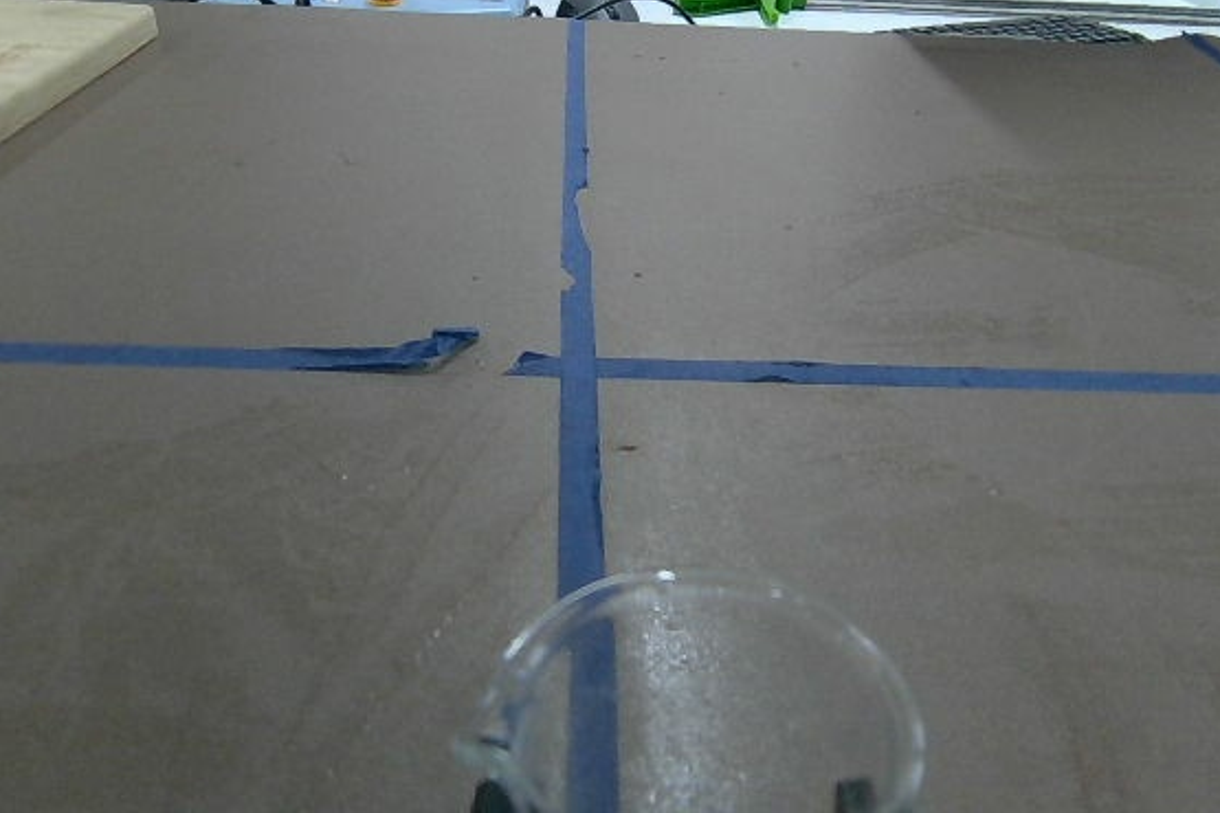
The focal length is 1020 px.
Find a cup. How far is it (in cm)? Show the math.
Position in the image: (667, 691)
Edge pixels: (486, 692), (908, 692)
Size in the image = 908 - 486 = 422 px
Physical size ≈ 8.1 cm
Distance from the camera = focal length × physical size / size in the image = 1020 × 8.1 / 422 = 19.6 cm
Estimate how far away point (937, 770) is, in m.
0.185
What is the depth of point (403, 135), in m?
0.454
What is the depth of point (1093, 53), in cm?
63.7
